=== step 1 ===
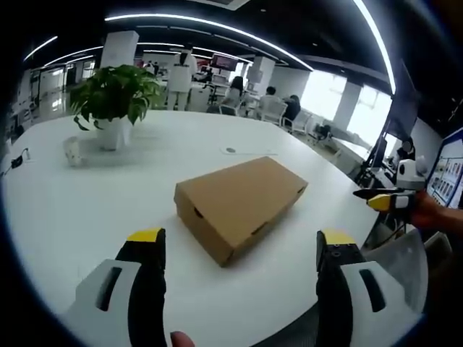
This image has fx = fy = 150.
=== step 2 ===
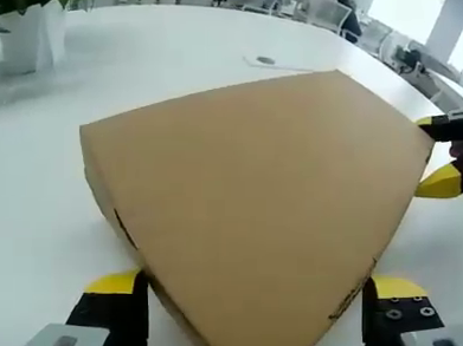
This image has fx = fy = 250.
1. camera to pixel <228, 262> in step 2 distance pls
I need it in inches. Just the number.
3.6
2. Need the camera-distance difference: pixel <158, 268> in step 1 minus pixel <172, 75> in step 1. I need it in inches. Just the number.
-83.4
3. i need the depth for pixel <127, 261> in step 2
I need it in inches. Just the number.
6.6
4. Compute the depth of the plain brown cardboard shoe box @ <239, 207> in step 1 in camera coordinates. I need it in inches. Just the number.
10.2
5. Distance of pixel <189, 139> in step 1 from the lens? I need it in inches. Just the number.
25.3
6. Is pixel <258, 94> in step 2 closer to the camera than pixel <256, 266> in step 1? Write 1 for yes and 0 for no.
1
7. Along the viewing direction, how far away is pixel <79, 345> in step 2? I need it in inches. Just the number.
2.0
